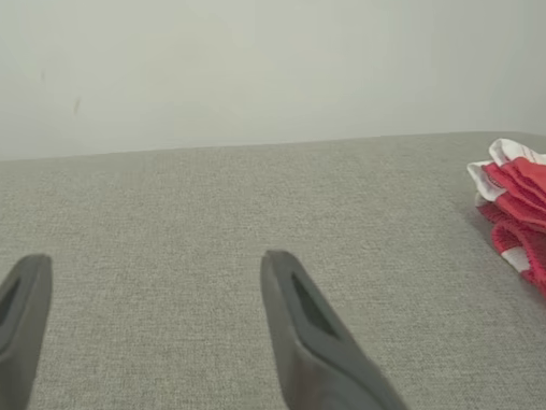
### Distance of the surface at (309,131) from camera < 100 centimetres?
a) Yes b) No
a)

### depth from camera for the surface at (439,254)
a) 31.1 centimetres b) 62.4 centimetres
a)

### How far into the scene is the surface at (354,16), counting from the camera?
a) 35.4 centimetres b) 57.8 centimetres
b)

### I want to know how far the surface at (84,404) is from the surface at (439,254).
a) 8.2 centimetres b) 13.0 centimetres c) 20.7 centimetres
c)

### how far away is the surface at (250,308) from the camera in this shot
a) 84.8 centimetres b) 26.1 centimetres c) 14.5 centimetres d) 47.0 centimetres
b)

